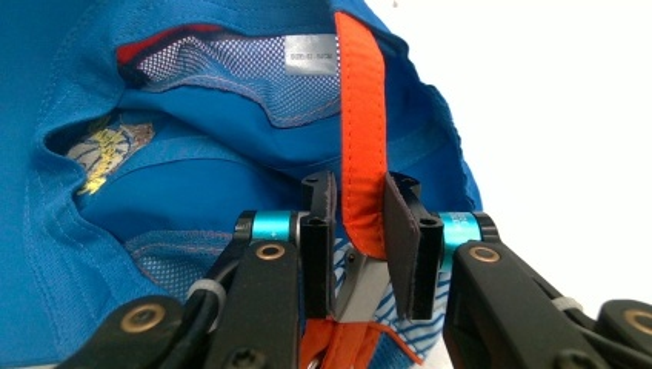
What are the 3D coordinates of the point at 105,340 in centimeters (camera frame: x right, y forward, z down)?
(-3.3, 5.0, 2.3)

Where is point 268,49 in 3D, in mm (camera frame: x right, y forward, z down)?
(-28, 162, -66)

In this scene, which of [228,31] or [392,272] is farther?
[228,31]

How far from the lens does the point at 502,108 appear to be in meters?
0.165

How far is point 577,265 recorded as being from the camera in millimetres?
138

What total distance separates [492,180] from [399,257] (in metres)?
0.090

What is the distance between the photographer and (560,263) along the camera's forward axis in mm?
138

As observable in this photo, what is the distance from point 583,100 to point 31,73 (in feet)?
0.849

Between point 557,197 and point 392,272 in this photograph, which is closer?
point 392,272

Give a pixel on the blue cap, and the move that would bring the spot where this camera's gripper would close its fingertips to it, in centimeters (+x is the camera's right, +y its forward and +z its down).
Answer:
(192, 154), offset (-6.9, 3.6, -2.1)

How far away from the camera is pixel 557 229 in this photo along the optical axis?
143 mm

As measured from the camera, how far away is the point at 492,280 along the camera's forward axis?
0.199 feet

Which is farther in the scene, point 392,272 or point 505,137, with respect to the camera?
point 505,137

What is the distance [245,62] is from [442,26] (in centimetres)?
10.9

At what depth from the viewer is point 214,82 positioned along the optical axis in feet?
0.513

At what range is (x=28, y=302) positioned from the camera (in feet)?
0.394

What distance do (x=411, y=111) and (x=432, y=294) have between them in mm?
80

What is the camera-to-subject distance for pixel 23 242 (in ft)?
0.431
